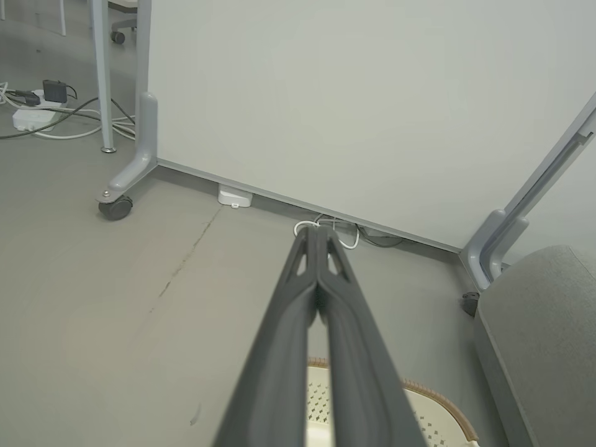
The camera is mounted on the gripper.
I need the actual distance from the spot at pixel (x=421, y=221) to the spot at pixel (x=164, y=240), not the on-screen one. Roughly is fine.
That's roughly 66 cm.
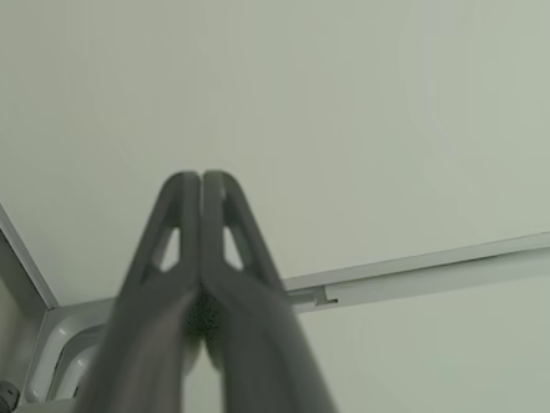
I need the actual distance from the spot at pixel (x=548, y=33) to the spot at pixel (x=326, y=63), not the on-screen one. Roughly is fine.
That's roughly 25 cm.
